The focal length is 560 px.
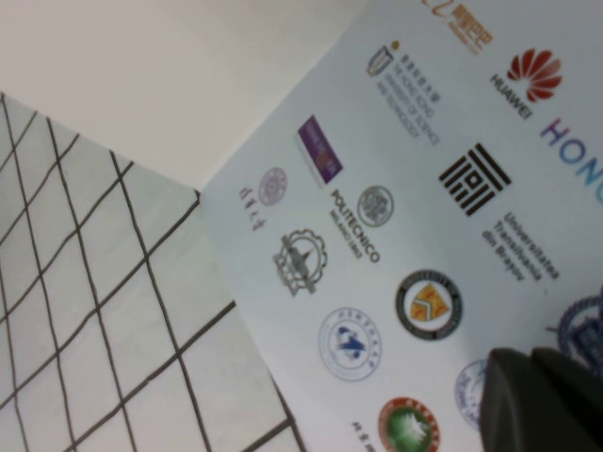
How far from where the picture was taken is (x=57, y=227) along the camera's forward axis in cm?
32.1

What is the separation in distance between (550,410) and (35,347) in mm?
303

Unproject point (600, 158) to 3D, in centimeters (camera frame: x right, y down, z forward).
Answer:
(7.7, -1.9, 14.4)

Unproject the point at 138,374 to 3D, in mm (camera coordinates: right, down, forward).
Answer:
(-71, 65, 262)

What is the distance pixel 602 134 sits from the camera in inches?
5.69

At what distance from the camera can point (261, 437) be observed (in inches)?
8.33

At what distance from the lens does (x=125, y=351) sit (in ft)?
0.890

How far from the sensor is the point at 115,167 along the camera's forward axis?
29.1cm

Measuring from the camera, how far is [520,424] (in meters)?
0.087

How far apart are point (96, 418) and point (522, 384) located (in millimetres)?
236

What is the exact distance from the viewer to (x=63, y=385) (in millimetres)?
302

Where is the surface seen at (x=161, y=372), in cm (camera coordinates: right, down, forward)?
(-5.9, 6.2, 25.3)

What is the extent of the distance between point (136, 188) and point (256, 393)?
121 millimetres

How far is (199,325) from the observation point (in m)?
0.240

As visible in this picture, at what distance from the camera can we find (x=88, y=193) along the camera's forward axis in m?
0.305

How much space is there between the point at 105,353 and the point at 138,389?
3.2 centimetres

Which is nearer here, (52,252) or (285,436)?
(285,436)

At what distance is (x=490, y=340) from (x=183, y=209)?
149 mm

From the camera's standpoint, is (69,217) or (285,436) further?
(69,217)

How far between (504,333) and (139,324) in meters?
0.172

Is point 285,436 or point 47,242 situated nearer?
point 285,436
